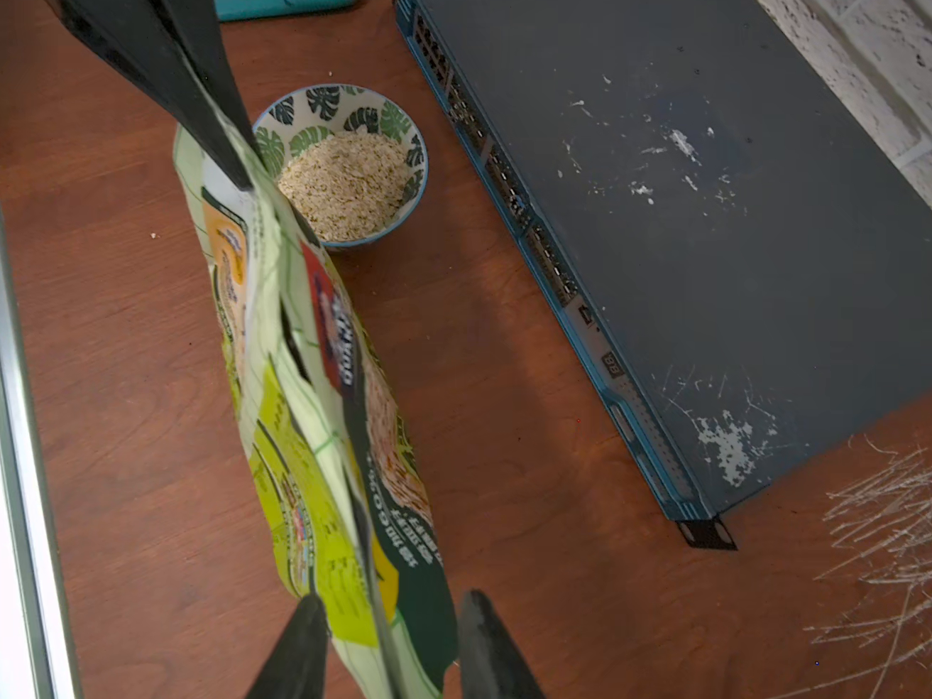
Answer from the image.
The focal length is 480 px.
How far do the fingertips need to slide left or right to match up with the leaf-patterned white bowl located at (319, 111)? 6.0 cm left
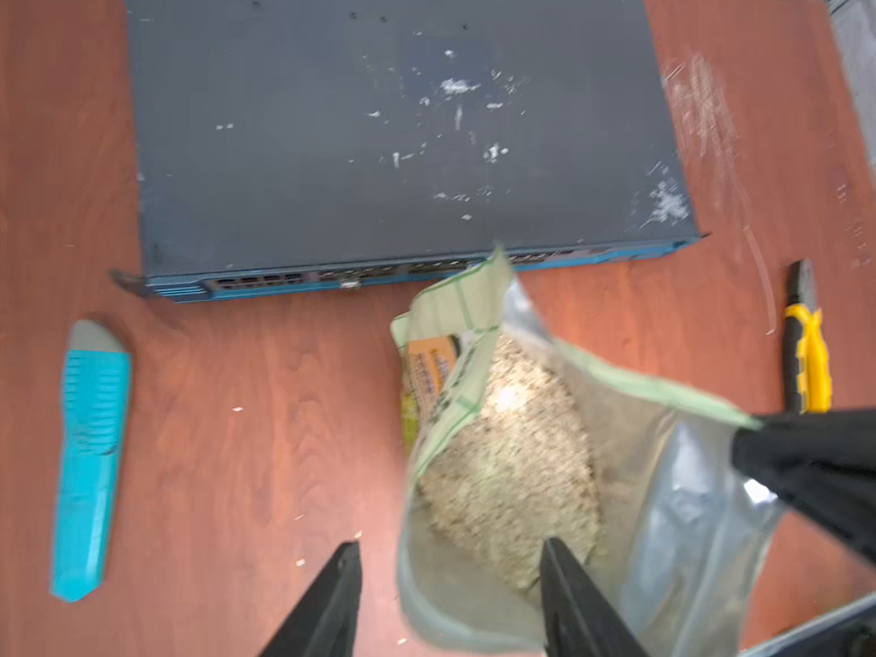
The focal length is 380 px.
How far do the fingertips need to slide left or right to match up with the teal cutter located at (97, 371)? 22.9 cm left
